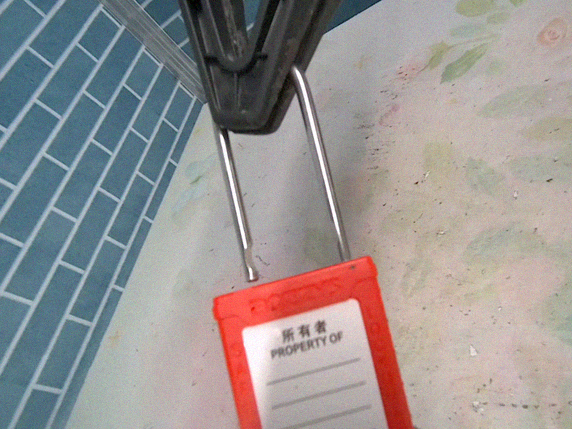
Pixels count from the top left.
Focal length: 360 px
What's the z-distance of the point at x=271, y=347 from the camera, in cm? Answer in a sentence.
The range from the camera to the point at x=271, y=347 is 7.9 cm.
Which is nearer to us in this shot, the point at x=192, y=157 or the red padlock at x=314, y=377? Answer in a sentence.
Of the point at x=192, y=157 and the red padlock at x=314, y=377, the shallower in depth is the red padlock at x=314, y=377.
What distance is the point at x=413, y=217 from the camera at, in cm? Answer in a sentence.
Looking through the camera, the point at x=413, y=217 is about 29.9 cm away.
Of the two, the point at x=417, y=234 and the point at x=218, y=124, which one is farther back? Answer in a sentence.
Of the pair the point at x=417, y=234 and the point at x=218, y=124, the one farther out is the point at x=417, y=234.
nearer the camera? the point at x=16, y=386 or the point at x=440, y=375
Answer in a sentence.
In the comparison between the point at x=16, y=386 and the point at x=440, y=375, the closer to the camera is the point at x=440, y=375.
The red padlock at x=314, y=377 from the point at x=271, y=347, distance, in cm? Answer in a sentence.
The distance separating the red padlock at x=314, y=377 and the point at x=271, y=347 is roughly 1.1 cm.
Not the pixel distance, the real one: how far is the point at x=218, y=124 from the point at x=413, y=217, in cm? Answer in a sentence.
In the real scene, the point at x=218, y=124 and the point at x=413, y=217 are separated by 23.5 cm, point to point.
